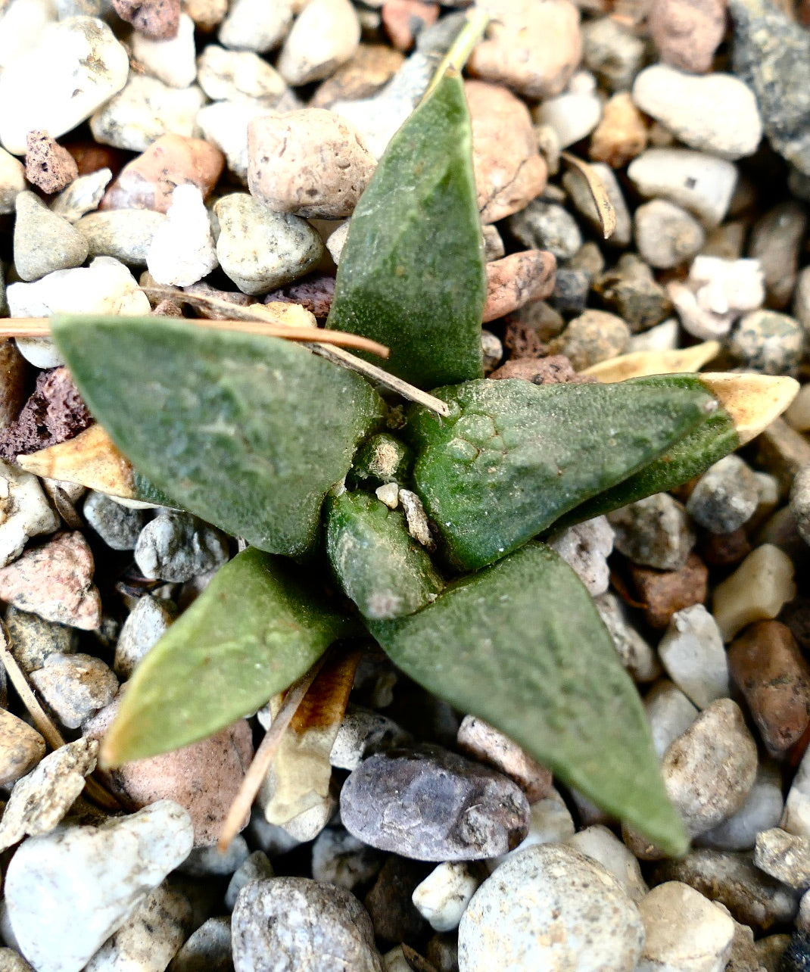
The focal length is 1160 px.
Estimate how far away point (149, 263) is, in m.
0.088
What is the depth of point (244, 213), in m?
0.087
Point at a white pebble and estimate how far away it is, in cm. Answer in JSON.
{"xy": [701, 109], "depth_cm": 10.0}
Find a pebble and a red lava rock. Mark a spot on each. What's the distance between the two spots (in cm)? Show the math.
Pebble: pixel (434, 807), depth ~ 7.9 cm
Red lava rock: pixel (185, 774), depth ~ 8.1 cm
Offset across the image ~ 1.7 cm
Depth offset = 8.1 - 7.9 = 0.2 cm
Distance = sqrt(offset across the image**2 + depth offset**2) = sqrt(1.7**2 + 0.2**2) = 1.7 cm
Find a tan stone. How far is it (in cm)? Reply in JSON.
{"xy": [503, 151], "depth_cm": 9.5}
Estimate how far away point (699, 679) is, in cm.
9.0
